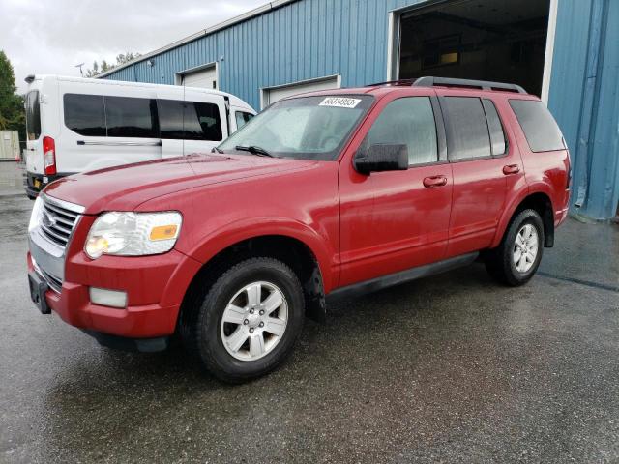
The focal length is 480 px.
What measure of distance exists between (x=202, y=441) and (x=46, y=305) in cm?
120

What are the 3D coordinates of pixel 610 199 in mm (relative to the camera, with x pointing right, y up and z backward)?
(4949, 532, -7898)

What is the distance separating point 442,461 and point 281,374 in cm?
111

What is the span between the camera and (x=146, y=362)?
3072mm

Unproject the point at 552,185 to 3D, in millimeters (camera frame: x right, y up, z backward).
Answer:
(2338, 451, -4621)

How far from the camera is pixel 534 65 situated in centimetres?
1866

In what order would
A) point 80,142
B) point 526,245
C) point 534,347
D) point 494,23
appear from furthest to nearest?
point 494,23 > point 80,142 > point 526,245 > point 534,347

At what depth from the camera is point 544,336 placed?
3.47 metres

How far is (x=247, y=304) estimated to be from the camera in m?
2.74

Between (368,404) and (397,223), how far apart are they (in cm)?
129

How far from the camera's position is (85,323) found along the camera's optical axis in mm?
2453

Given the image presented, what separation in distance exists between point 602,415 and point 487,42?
1776 centimetres

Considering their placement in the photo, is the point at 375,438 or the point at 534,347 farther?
the point at 534,347

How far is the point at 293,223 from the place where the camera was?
9.15 ft

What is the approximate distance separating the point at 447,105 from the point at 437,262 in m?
1.24

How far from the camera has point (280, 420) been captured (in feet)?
7.97

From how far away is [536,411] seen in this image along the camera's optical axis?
2.51m

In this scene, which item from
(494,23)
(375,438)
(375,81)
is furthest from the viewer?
(494,23)

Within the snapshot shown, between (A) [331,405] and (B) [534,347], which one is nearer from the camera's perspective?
(A) [331,405]

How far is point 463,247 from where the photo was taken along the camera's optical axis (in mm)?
3984

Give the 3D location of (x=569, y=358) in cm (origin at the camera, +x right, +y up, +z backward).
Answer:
(169, -82, -313)

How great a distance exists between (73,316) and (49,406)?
53cm
